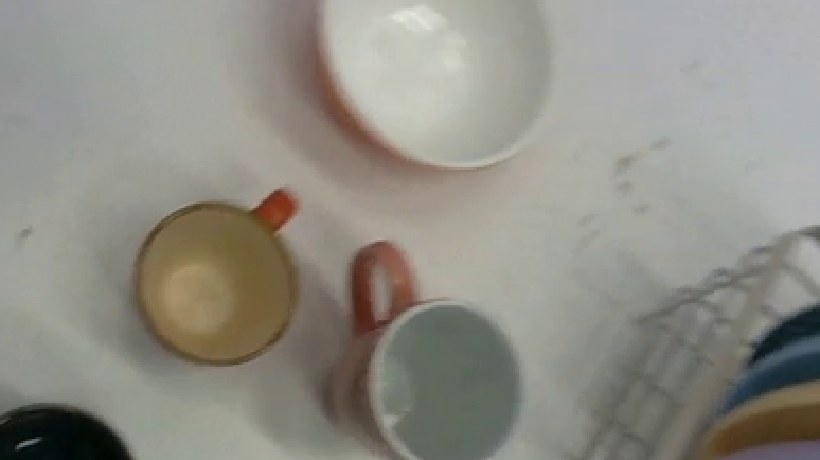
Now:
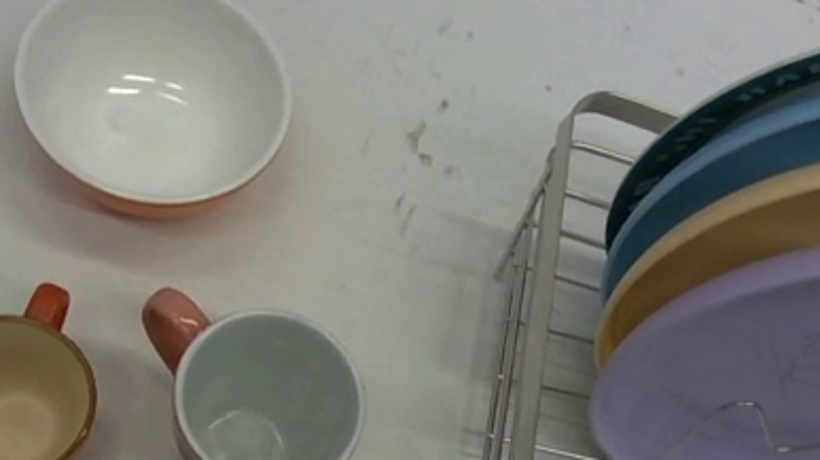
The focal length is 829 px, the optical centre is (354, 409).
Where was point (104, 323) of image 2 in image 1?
[300, 230]
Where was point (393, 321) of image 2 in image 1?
[537, 328]
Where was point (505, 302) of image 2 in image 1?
[635, 349]
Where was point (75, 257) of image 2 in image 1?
[294, 158]
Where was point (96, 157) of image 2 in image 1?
[351, 72]
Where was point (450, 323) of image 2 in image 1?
[583, 349]
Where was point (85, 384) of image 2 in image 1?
[286, 300]
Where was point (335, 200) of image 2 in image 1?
[534, 196]
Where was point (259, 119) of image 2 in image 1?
[512, 105]
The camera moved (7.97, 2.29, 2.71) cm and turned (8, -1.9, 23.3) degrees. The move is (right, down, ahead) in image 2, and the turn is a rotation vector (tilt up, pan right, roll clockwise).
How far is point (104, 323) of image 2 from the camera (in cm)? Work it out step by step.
Match in image 1: (300, 230)
Lens distortion: small
Without the rotation = (300, 230) rotated by (-8, 1.9, -23.3) degrees = (286, 375)
Shift in x = 286 − 104 = 182 px
Pixels from centre = 286 − 354 = -68 px
Depth = (focal length × move right − pixels from centre × move ahead) / shift = (829 × 7.97 − (-68) × 2.71) / 182 = (6607.13 − (-184.28)) / 182 = 6791.41 / 182 = 37.3 cm
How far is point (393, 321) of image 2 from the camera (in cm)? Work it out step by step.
Match in image 1: (537, 328)
Lens distortion: small
Without the rotation = (537, 328) rotated by (-8, 1.9, -23.3) degrees = (540, 370)
Shift in x = 540 − 393 = 147 px
Pixels from centre = 540 − 354 = 186 px
Depth = (focal length × move right − pixels from centre × move ahead) / shift = (829 × 7.97 − 186 × 2.71) / 147 = (6607.13 − 504.06) / 147 = 6103.07 / 147 = 41.5 cm
